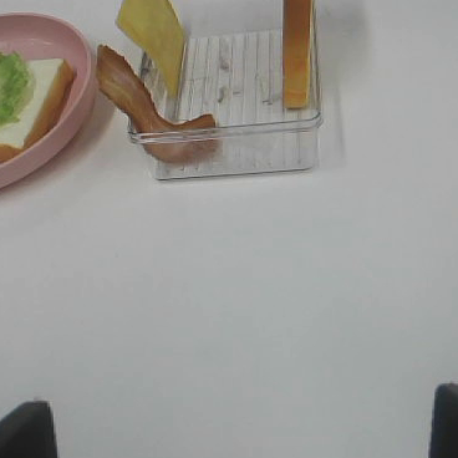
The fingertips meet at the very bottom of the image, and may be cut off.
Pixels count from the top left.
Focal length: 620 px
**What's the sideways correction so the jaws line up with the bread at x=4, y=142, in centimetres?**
Left 16.4 cm

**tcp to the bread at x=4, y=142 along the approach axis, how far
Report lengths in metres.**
About 0.377 m

